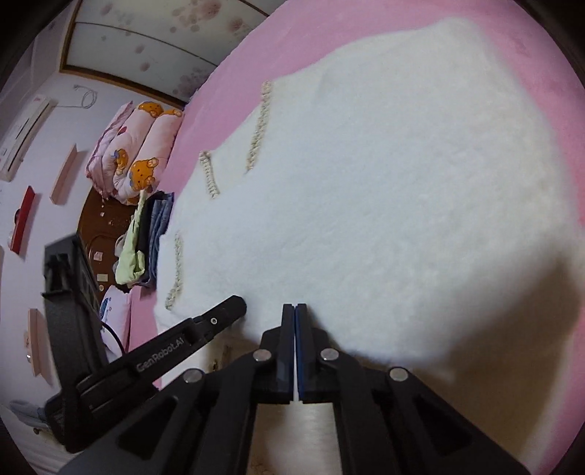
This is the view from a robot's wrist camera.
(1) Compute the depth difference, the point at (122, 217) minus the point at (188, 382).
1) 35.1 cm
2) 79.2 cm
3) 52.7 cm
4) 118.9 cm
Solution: 4
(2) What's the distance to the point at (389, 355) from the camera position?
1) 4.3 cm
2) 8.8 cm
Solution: 2
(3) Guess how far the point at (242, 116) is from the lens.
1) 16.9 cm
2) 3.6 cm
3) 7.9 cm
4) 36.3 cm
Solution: 4
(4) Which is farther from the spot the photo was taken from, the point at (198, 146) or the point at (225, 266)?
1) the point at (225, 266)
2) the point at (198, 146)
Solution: 2
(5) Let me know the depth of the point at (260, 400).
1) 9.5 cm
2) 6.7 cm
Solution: 2
